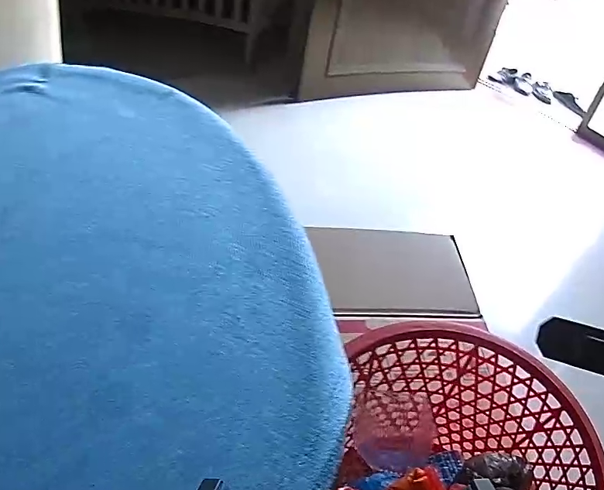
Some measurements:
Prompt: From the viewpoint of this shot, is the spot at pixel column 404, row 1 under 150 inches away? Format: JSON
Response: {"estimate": true}

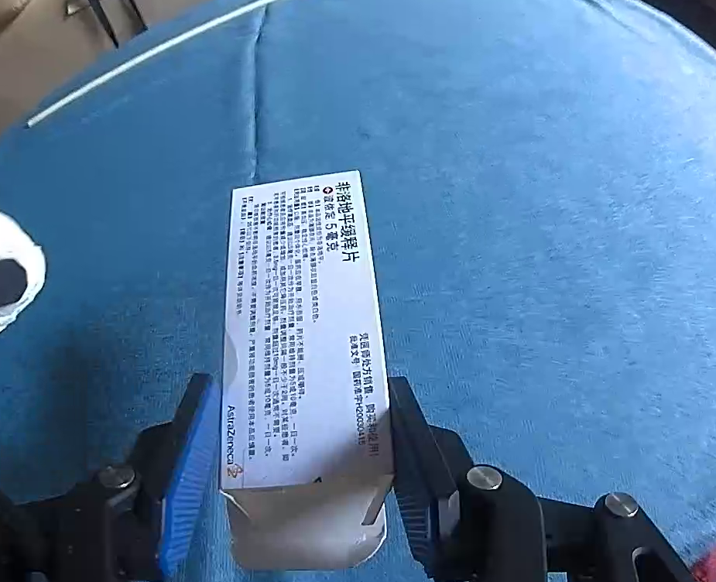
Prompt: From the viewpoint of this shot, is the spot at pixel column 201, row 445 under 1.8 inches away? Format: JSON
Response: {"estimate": false}

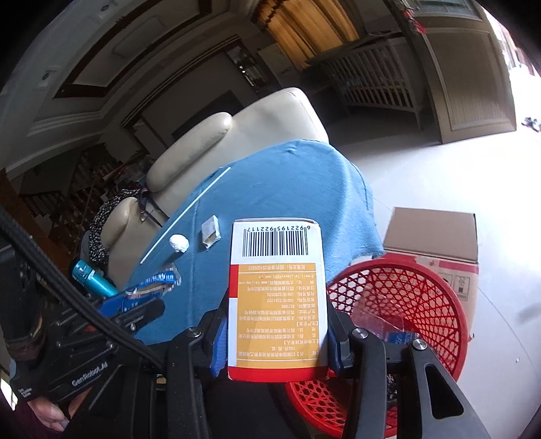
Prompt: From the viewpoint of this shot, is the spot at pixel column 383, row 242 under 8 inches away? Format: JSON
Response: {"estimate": false}

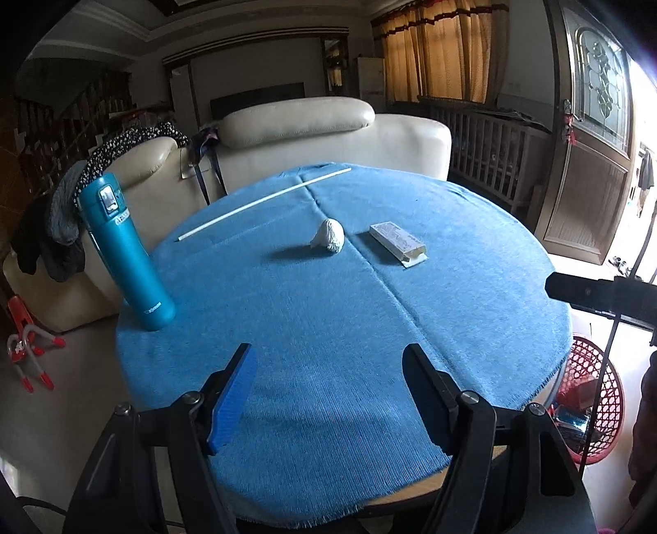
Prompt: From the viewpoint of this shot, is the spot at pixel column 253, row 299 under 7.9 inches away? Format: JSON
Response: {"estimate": false}

